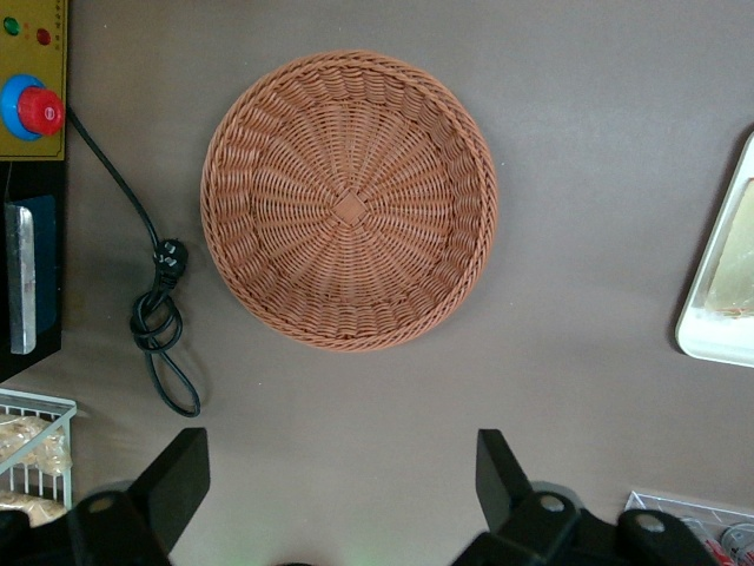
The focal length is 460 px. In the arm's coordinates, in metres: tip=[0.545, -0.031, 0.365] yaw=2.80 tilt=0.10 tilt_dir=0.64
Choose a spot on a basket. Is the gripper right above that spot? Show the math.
Basket: at (346, 201)
Going straight down, the gripper lands at: (385, 257)
Gap right in the picture ≈ -0.039 m
Gap up in the picture ≈ 0.060 m
Picture right, in the arm's axes = (cos(yaw), sin(yaw)) = (cos(2.80), sin(2.80)) = (-0.942, 0.335)
Picture up, in the arm's axes = (-sin(yaw), cos(yaw)) = (-0.335, -0.942)
Move = gap right * picture right + gap up * picture up = -0.039 * (-0.942, 0.335) + 0.060 * (-0.335, -0.942) = (0.017, -0.070) m
Goal = tip + move = (0.545, -0.031) + (0.017, -0.070) = (0.562, -0.101) m
Distance to move = sqrt(0.017^2 + (-0.070)^2) = 0.072 m
Lined up (within 0.02 m)? 0.072 >= 0.02, so no
